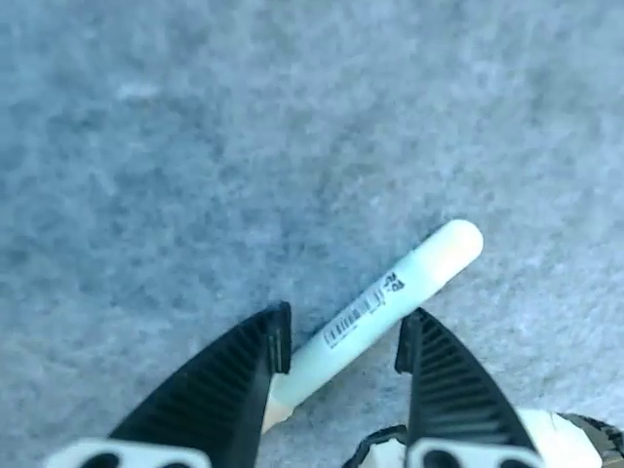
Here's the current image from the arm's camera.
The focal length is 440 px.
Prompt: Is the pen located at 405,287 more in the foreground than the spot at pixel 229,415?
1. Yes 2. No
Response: 2.

